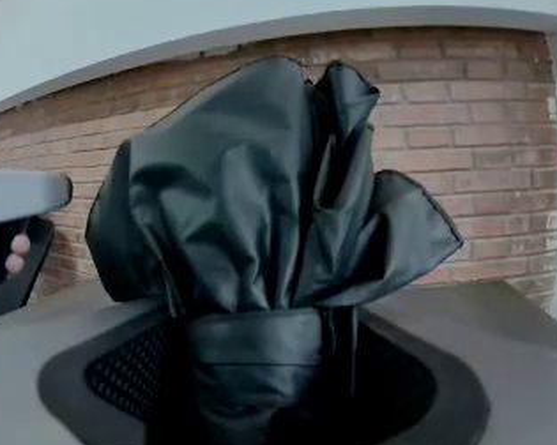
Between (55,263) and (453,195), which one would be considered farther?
(55,263)

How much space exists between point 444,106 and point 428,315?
486 millimetres

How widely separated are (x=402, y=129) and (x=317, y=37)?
32.6 cm

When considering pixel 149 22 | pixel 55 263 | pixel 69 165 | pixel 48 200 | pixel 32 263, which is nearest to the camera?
pixel 48 200

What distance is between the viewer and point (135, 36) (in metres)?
0.55

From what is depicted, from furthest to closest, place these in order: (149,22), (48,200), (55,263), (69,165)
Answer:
(55,263)
(69,165)
(149,22)
(48,200)

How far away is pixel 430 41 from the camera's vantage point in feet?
1.74

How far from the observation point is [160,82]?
0.70 metres

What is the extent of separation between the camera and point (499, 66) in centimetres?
50.5

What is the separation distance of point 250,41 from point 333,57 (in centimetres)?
23.7

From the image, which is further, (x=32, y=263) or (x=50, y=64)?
(x=32, y=263)

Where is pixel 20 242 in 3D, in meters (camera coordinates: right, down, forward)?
(-0.173, 0.022, 0.138)

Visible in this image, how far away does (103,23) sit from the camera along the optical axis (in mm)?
554

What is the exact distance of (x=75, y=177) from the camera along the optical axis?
837 millimetres

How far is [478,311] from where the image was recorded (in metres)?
0.51

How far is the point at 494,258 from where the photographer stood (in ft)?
1.99

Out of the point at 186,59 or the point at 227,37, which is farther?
the point at 186,59

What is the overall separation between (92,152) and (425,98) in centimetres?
106.0

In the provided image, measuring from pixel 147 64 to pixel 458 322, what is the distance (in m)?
1.07

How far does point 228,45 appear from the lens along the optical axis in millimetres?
590

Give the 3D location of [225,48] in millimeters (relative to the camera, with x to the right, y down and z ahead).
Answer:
(-148, -487, 637)

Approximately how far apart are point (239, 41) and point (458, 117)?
594 mm

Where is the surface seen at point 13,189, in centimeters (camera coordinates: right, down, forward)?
(-14.6, -1.1, 10.8)
